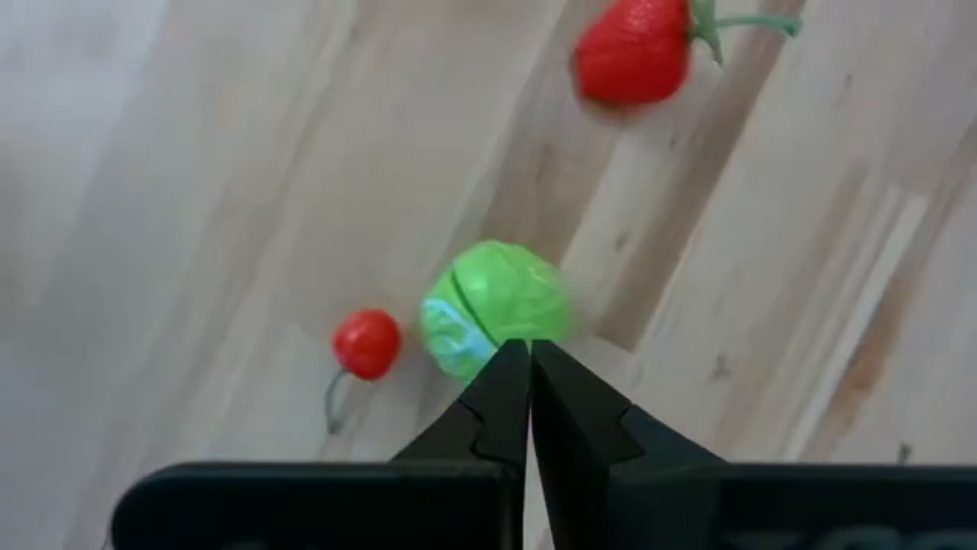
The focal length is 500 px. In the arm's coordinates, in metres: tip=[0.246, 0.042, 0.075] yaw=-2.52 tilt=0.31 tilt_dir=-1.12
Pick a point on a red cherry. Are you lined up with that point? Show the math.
Red cherry: pixel (368, 333)
Spot straight below the gripper: (515, 332)
Gap right in the picture ≈ -0.052 m
Gap up in the picture ≈ -0.004 m
Picture right, in the arm's axes = (cos(yaw), sin(yaw)) = (cos(-2.52), sin(-2.52)) = (-0.813, -0.582)
Picture up, in the arm's axes = (-sin(yaw), cos(yaw)) = (0.582, -0.813)
Move = gap right · picture right + gap up · picture up = -0.052 · (-0.813, -0.582) + (-0.004) · (0.582, -0.813) = (0.040, 0.034) m
New position = tip + move = (0.246, 0.042) + (0.040, 0.034) = (0.286, 0.076) m
Length of the move = √(0.040² + 0.034²) = 0.052 m
Lined up (within 0.02 m)? 0.052 ≥ 0.02, so no
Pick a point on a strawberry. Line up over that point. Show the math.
Strawberry: pixel (632, 52)
Spot straight below the gripper: (515, 332)
Gap right in the picture ≈ 0.039 m
Gap up in the picture ≈ 0.092 m
Picture right, in the arm's axes = (cos(yaw), sin(yaw)) = (cos(-2.52), sin(-2.52)) = (-0.813, -0.582)
Picture up, in the arm's axes = (-sin(yaw), cos(yaw)) = (0.582, -0.813)
Move = gap right · picture right + gap up · picture up = 0.039 · (-0.813, -0.582) + 0.092 · (0.582, -0.813) = (0.022, -0.097) m
New position = tip + move = (0.246, 0.042) + (0.022, -0.097) = (0.268, -0.055) m
Length of the move = √(0.022² + (-0.097)²) = 0.099 m
Lined up to begin with (within 0.02 m)? 0.099 ≥ 0.02, so no
